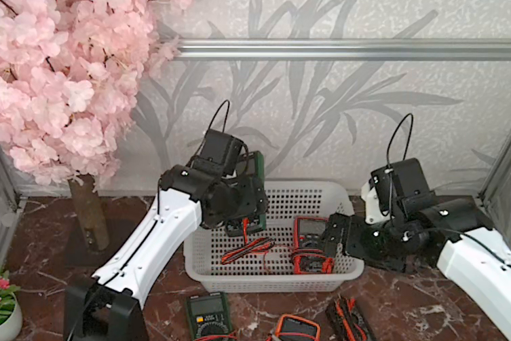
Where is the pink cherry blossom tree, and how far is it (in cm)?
(53, 29), 60.5 cm
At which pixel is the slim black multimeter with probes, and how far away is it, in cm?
(353, 329), 95.0 cm
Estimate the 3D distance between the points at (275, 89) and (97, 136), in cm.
46.2
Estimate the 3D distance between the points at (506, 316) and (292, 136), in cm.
72.1
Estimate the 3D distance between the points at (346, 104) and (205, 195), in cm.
53.5
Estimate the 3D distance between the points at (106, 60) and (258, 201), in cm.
34.0
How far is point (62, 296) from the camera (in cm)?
104.8
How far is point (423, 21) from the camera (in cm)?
94.9
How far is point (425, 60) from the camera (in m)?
1.018
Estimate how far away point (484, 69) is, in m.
1.023
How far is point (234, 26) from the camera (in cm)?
95.1
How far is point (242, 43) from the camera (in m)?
0.969
